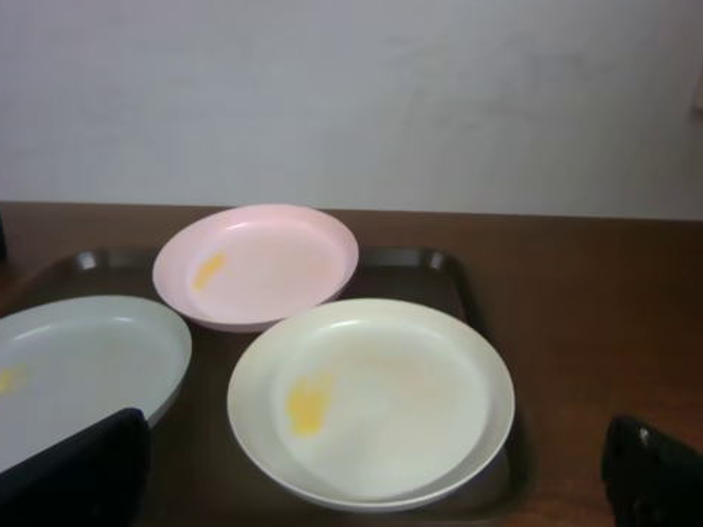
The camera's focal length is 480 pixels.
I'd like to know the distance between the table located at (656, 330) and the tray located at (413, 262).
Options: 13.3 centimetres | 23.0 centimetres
23.0 centimetres
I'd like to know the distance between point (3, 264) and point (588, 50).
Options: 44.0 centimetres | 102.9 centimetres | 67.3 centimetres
67.3 centimetres
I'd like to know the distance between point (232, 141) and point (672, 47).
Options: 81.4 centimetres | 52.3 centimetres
52.3 centimetres
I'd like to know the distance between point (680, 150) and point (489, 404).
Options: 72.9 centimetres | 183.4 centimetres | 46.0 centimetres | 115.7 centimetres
46.0 centimetres
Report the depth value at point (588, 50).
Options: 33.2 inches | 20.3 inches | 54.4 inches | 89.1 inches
20.3 inches
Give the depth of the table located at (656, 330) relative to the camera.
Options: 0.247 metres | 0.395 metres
0.395 metres
